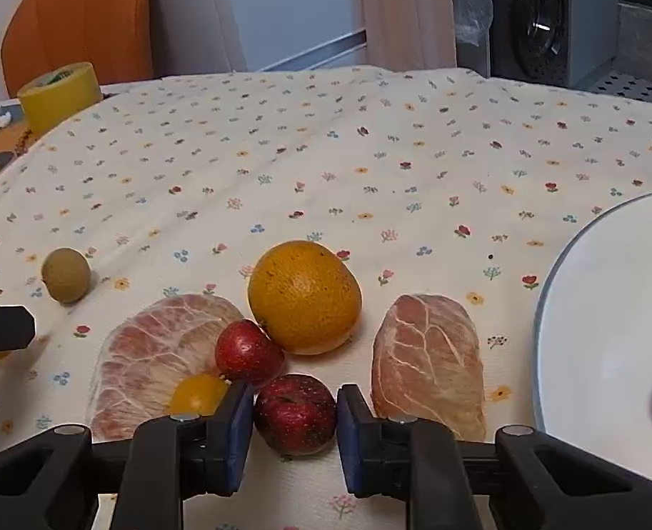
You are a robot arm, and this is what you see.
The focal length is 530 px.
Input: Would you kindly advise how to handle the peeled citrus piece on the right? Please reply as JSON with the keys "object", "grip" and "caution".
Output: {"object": "peeled citrus piece on the right", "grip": "light, even pressure from both sides", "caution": "the flesh is soft and may tear or leak juice if squeezed"}
Input: What distance separates the dark red fruit seen at 295,411 from the camera in inches? Answer in a sentence.
Output: The distance from the camera to the dark red fruit seen at 295,411 is 5.4 inches.
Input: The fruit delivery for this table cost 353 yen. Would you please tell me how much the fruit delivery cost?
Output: The fruit delivery cost 353 yen.
Input: which is deeper point 475,28 or point 328,411
Answer in a sentence.
Output: Between point 475,28 and point 328,411, the more distant from the lens is point 475,28.
Input: What's the camera's distance to the small yellow-orange fruit seen at 197,393 in inches? Answer in a sentence.
Output: Seen from the camera, the small yellow-orange fruit seen at 197,393 lies at a depth of 6.2 inches.
Input: Can you estimate how far the dark red fruit seen at 295,411 is from the small yellow-orange fruit seen at 197,393 in inches? Answer in a sentence.
Output: From the small yellow-orange fruit seen at 197,393 to the dark red fruit seen at 295,411 it is 1.5 inches.
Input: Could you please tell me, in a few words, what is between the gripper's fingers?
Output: A dark red round fruit.
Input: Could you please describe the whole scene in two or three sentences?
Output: A table covered with a cream cloth printed with small flowers holds several pieces of fruit, including a large orange one, dark red ones and peeled citrus pieces. A pale plate with a blue rim sits at the right, and a roll of yellow tape is at the far left. Black gripper fingers reach in from the bottom of the view.
